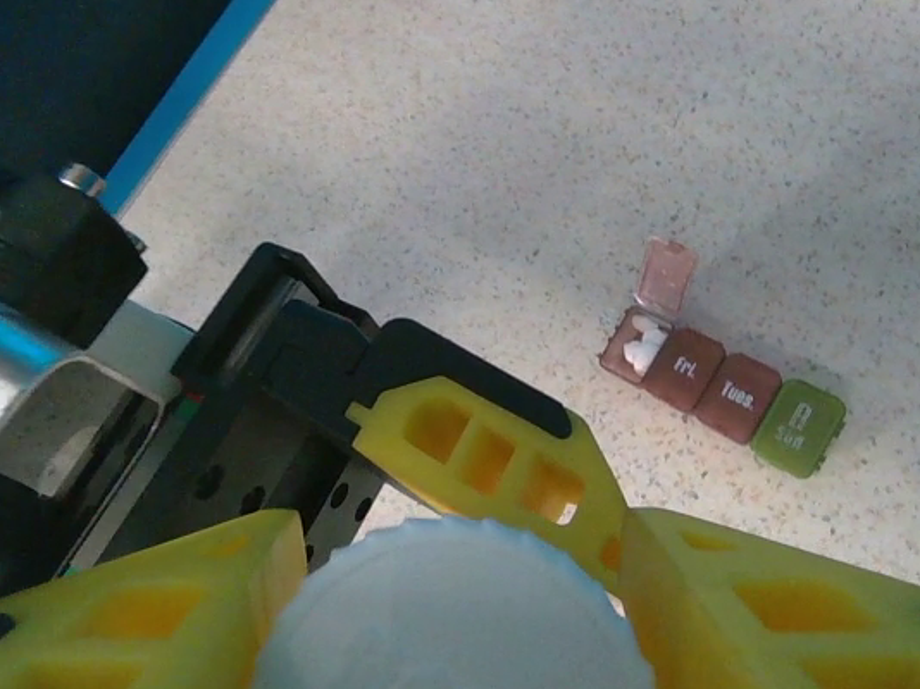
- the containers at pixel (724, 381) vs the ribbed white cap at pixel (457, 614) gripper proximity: The ribbed white cap.
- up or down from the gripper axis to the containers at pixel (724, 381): Down.
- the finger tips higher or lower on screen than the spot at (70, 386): Lower.
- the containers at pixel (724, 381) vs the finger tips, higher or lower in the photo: Higher.
